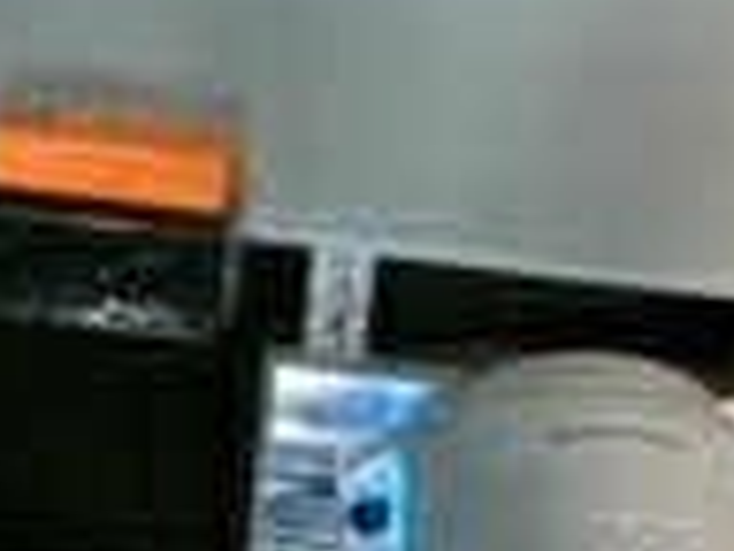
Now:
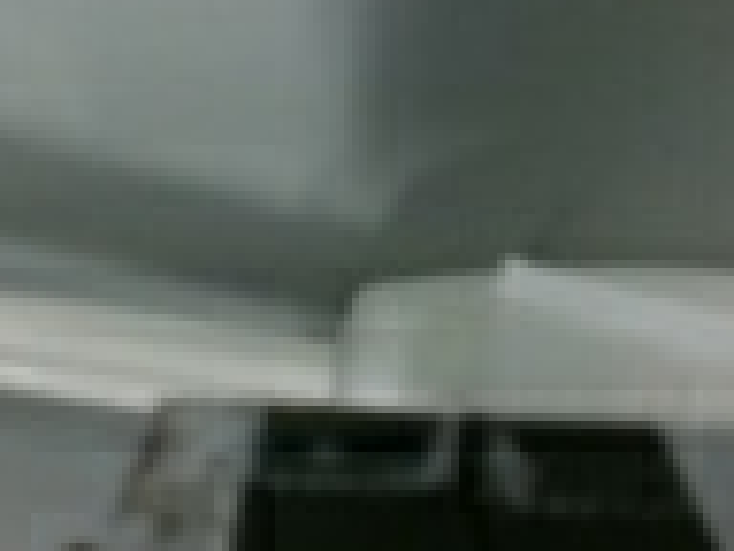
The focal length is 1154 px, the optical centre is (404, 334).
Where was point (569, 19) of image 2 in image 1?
out of view
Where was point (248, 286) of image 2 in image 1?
out of view
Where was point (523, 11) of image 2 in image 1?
out of view
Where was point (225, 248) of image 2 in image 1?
out of view
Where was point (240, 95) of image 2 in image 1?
out of view
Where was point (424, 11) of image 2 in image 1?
out of view
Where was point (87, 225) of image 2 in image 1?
out of view
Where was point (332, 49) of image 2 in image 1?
out of view
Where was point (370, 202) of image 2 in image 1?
out of view
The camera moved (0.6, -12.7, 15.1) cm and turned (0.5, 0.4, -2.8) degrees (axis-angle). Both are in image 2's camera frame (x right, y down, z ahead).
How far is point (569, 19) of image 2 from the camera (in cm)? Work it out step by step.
In image 1: out of view, so can't triangulate
Depth ≈ 7.3 cm
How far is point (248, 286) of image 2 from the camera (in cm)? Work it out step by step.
In image 1: out of view, so can't triangulate
Depth ≈ 8.2 cm
